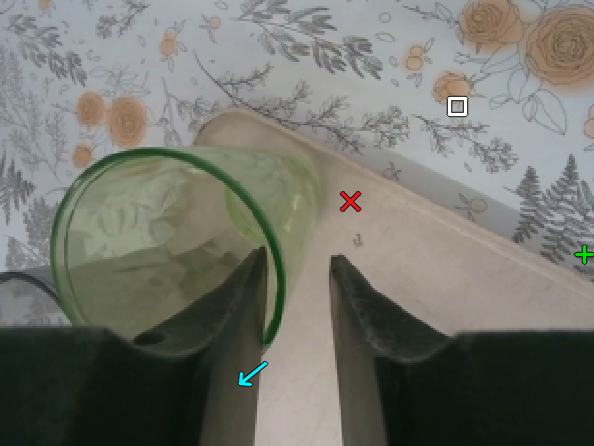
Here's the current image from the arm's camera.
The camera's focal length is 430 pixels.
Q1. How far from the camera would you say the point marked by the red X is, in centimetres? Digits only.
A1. 25.8

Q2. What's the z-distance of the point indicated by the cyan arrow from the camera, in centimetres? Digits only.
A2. 8.8

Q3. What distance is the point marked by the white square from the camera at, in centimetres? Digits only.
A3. 23.1

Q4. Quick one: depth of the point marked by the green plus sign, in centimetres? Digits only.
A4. 21.4

